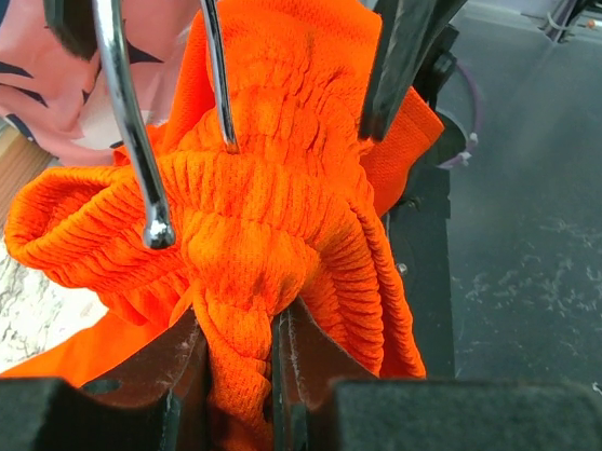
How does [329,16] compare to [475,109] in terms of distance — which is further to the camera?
[475,109]

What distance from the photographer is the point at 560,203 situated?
515mm

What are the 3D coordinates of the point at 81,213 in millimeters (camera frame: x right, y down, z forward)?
(-64, -4, 132)

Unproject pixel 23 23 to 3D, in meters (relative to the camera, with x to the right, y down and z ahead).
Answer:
(-0.194, -0.141, 0.316)

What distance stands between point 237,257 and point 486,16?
73.8 cm

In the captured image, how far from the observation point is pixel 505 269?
0.455m

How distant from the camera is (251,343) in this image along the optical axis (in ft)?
0.321

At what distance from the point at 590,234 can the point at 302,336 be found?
1.630 feet

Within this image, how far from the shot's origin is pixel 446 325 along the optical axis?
410 millimetres

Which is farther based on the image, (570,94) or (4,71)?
(570,94)

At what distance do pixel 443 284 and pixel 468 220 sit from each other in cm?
8.4

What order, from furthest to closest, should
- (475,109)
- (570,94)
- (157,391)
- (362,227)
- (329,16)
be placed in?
(570,94) > (475,109) > (329,16) > (362,227) > (157,391)

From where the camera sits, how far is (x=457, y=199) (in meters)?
0.495

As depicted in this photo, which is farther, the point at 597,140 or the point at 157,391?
the point at 597,140

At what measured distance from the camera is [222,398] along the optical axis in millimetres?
94

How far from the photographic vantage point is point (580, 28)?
71.5 centimetres

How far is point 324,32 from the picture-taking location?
15.8 centimetres

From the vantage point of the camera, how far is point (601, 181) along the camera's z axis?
0.544 m

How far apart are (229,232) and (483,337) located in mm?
364

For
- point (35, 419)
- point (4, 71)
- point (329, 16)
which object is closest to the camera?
point (35, 419)

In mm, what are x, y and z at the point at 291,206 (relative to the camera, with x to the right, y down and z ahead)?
(-2, -4, 109)

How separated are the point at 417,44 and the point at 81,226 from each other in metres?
0.103

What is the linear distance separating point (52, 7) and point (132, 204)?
5.2cm
